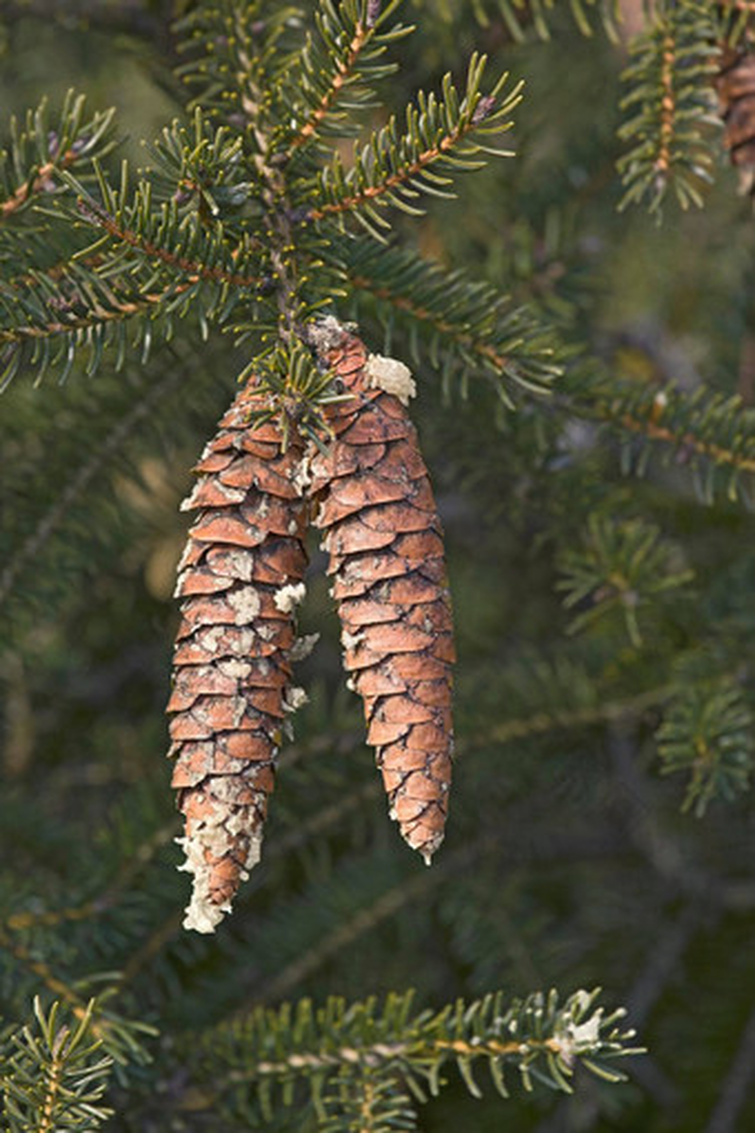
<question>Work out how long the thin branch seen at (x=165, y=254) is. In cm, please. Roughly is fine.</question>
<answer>4</answer>
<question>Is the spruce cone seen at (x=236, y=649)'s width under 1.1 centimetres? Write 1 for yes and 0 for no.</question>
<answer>0</answer>
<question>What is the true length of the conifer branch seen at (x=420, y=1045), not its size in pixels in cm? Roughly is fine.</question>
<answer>11</answer>
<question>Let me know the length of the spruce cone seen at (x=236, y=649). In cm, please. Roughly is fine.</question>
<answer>12</answer>
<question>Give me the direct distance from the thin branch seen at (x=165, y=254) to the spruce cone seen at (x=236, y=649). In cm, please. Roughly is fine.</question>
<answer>9</answer>
